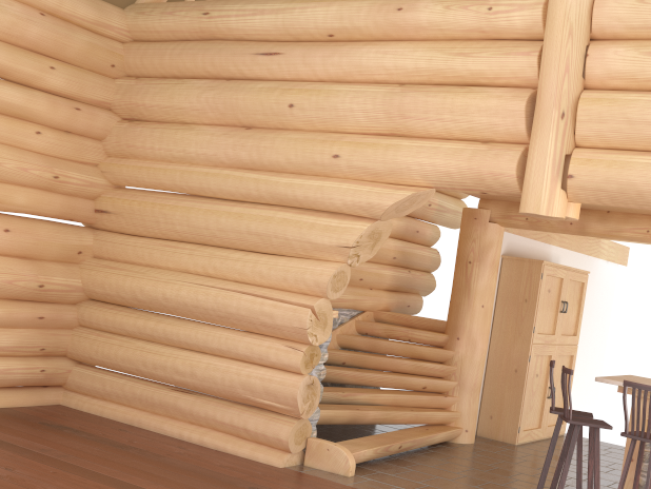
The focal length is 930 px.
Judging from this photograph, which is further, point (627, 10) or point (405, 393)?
point (405, 393)

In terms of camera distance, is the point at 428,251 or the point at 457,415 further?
the point at 428,251

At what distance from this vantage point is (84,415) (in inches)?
393

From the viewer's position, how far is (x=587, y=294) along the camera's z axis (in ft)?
49.7

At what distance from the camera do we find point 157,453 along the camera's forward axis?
8641 mm

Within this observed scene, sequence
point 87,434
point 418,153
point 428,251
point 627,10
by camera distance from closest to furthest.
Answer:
point 627,10
point 418,153
point 87,434
point 428,251

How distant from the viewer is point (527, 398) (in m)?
11.9

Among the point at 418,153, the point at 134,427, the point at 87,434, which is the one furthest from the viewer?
the point at 134,427

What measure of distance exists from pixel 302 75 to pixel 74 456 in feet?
13.5

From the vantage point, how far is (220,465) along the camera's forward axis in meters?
8.50

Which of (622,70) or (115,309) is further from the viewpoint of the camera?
(115,309)

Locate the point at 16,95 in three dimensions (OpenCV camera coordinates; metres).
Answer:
(-3.01, -1.45, 9.46)

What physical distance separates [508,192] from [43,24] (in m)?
5.03

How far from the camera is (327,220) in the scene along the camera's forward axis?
889cm

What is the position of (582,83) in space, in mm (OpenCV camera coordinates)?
(2092, -1311, 7544)

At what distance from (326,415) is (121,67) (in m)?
4.44

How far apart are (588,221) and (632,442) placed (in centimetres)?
339

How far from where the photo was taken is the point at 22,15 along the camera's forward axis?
948 cm

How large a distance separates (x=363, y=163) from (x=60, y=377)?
432 cm

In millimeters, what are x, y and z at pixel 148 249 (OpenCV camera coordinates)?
(-1882, 55, 10139)

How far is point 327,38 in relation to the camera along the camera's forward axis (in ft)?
30.1

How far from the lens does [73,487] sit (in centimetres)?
714

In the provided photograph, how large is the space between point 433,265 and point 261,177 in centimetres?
449
